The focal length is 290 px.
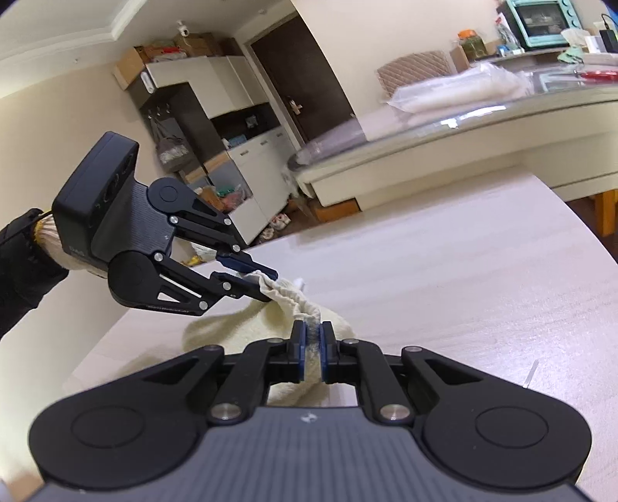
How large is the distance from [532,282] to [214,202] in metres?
2.299

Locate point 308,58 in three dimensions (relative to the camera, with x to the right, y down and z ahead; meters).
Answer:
(-0.013, -2.310, 2.692)

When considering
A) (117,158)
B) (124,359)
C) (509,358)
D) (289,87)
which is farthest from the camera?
(289,87)

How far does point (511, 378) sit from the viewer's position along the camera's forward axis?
108 millimetres

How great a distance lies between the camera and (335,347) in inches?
4.25

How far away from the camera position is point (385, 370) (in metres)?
0.077

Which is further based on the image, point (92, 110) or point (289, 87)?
point (289, 87)

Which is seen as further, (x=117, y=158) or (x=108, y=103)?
(x=108, y=103)

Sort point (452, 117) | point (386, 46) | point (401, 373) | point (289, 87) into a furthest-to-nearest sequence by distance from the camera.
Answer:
point (289, 87), point (386, 46), point (452, 117), point (401, 373)

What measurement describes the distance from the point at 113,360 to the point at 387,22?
1.901 meters

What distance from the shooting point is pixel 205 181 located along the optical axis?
2493 mm

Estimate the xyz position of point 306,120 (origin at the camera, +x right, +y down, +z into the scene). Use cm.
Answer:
(-4.7, -169.7, 318.3)

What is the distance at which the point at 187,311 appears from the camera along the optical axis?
211mm

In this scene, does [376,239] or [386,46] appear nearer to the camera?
[376,239]

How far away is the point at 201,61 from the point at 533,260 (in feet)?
9.945

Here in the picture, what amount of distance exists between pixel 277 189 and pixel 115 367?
104.16 inches

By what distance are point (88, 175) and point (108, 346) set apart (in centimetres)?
43.7

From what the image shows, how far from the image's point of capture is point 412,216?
0.306m

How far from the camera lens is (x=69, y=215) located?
0.140 meters

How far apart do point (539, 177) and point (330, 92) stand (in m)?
3.172

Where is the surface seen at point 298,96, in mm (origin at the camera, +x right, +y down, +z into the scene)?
(-134, -1967, 3029)

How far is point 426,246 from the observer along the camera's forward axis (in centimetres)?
24.4

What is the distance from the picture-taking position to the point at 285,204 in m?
2.919
